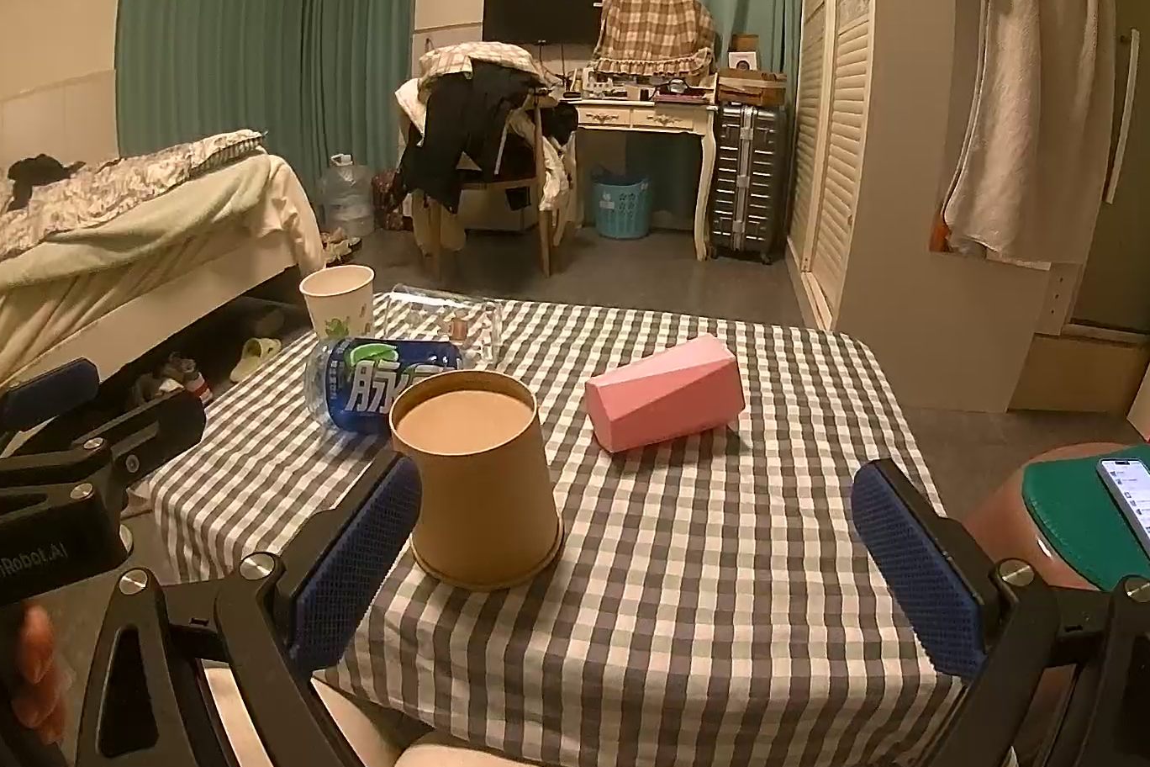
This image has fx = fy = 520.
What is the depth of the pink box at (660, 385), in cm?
34.9
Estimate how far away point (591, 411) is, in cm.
34.9
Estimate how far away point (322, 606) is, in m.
0.060
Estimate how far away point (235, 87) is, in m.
2.229
